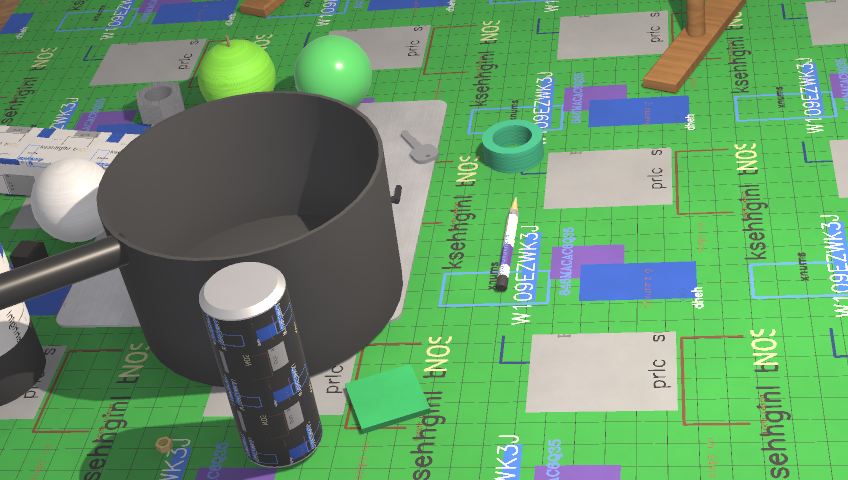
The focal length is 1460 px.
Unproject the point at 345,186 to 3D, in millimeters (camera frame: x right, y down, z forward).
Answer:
(-60, -41, 1104)

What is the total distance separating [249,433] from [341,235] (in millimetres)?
141

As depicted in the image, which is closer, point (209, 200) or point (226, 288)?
point (226, 288)

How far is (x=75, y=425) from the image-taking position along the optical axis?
99.4 cm

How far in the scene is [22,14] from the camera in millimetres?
1499

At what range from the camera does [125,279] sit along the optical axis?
3.272 feet

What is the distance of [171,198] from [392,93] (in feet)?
0.86

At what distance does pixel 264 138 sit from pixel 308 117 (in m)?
0.04

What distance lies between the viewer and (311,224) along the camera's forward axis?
1.13m

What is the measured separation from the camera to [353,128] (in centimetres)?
105.6

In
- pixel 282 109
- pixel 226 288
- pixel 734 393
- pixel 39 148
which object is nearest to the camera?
pixel 226 288

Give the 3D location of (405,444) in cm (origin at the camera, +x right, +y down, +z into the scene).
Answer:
(-1.2, 13.2, 93.7)

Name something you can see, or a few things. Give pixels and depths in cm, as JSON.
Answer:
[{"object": "ball", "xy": [68, 199], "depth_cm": 111.6}, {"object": "key", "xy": [420, 150], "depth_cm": 119.2}]

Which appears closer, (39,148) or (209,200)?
(209,200)

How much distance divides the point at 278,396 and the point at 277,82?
48.9cm

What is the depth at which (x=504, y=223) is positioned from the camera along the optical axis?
1.11 m

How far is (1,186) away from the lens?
1226 millimetres

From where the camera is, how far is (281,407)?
0.90 meters
